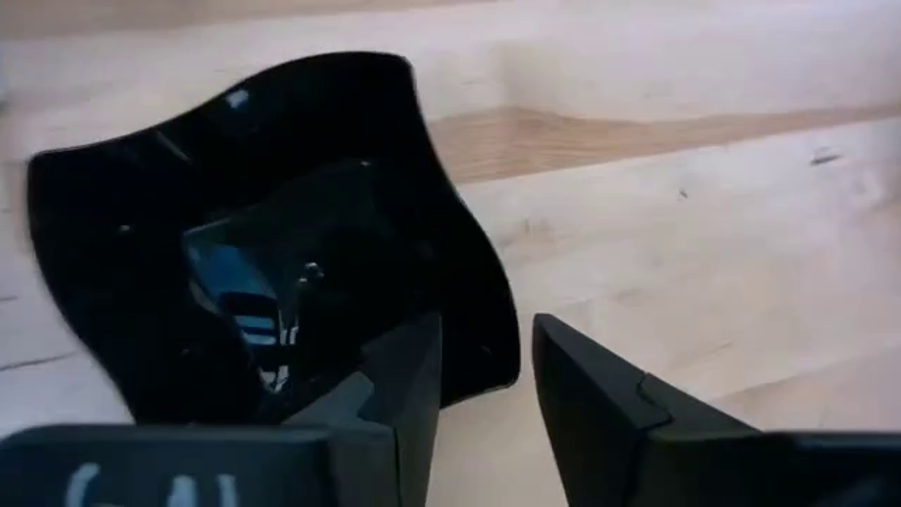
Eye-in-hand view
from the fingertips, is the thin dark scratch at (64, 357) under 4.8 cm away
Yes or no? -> No
